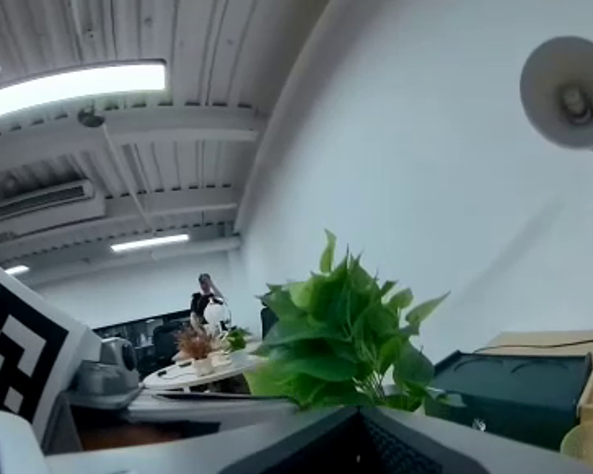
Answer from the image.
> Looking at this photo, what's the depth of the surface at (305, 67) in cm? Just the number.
153
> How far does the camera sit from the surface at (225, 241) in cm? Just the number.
416
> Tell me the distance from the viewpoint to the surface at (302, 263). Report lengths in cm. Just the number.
188
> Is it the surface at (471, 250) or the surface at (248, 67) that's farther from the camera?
surface at (248, 67)
